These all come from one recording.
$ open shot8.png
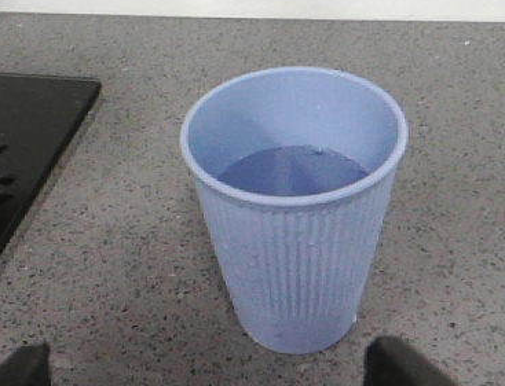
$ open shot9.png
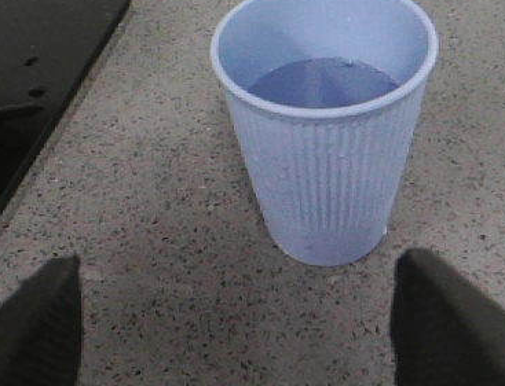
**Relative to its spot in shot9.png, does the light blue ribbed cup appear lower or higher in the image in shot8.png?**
lower

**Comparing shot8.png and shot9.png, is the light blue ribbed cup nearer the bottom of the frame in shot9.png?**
no

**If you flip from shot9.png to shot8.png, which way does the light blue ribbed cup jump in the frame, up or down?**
down

